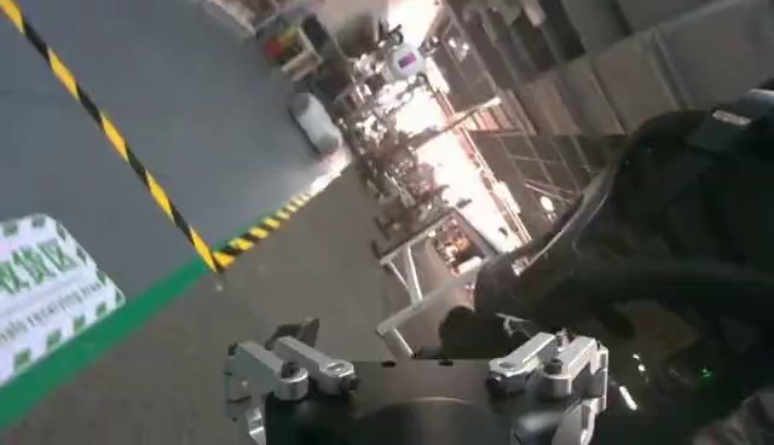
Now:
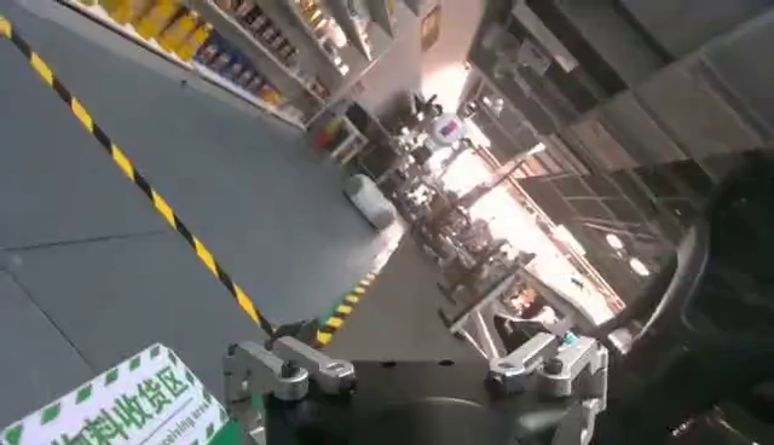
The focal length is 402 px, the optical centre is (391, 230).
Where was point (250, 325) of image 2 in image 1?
[162, 219]
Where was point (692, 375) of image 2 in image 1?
[570, 295]
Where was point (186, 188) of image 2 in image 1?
[99, 61]
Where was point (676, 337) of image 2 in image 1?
[563, 264]
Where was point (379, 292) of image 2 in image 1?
[312, 213]
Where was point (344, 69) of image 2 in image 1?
out of view
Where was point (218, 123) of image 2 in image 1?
[148, 1]
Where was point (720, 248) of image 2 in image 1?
[620, 189]
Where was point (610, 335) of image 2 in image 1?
[512, 264]
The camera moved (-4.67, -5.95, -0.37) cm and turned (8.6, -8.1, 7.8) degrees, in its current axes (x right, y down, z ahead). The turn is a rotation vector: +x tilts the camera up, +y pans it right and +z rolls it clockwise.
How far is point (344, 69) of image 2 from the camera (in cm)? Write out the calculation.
In image 1: out of view, so can't triangulate
Estimated depth ≈ 371.8 cm
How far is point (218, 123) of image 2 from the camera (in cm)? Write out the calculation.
In image 1: (148, 1)
Lens distortion: small
With the camera's turn undone = (148, 1) rotated by (-8.6, 8.1, -7.8) degrees = (211, 114)
Parallax in y = 114 - 123 = -9 px, too small to triangulate
Estimated depth ≈ 226.2 cm
